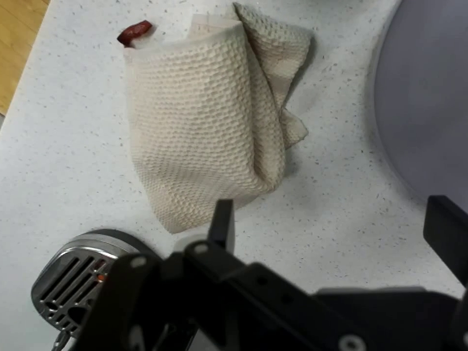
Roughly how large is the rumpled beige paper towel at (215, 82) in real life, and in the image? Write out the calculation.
Actual size ≈ 14.2 cm
Endpoints: (190, 22), (262, 194)
Size in the image = √((262 - 190)² + (194 - 22)²) = 186 px
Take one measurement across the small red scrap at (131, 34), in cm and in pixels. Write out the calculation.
Actual size ≈ 2.8 cm
Endpoints: (122, 44), (147, 21)
Size in the image = √((147 - 122)² + (44 - 21)²) = 34 px
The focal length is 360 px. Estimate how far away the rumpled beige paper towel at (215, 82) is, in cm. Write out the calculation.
Distance from the camera = focal length · actual size / size in the image = 360 · 14.2 / 186 = 27.5 cm
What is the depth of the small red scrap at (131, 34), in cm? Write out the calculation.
Distance from the camera = focal length · actual size / size in the image = 360 · 2.8 / 34 = 29.6 cm
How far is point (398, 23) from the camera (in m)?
0.252
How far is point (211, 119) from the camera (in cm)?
25.1
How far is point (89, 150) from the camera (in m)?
0.369
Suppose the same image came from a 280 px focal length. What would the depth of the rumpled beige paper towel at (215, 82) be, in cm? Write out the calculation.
Distance from the camera = focal length · actual size / size in the image = 280 · 14.2 / 186 = 21.4 cm
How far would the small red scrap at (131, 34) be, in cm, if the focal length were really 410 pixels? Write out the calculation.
Distance from the camera = focal length · actual size / size in the image = 410 · 2.8 / 34 = 33.8 cm
